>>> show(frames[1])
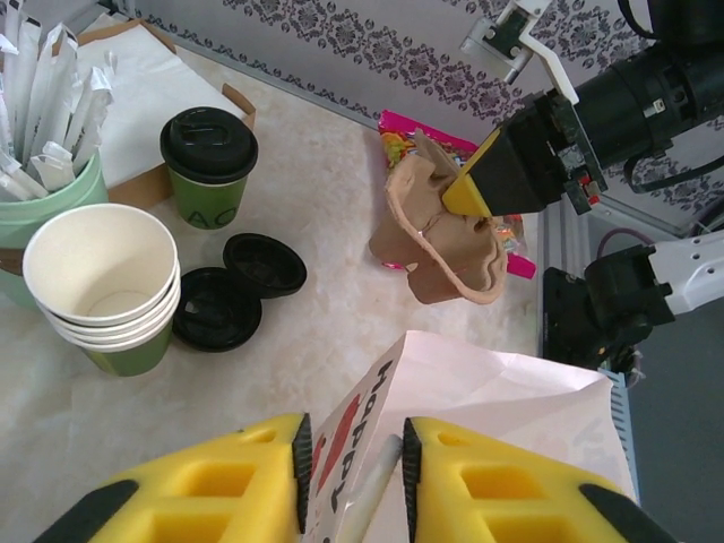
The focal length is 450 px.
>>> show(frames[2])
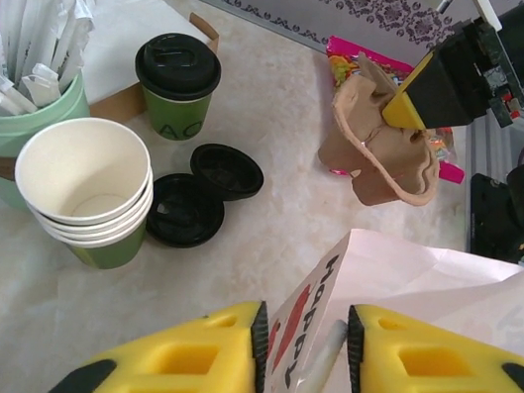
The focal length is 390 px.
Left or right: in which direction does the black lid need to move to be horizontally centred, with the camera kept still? right
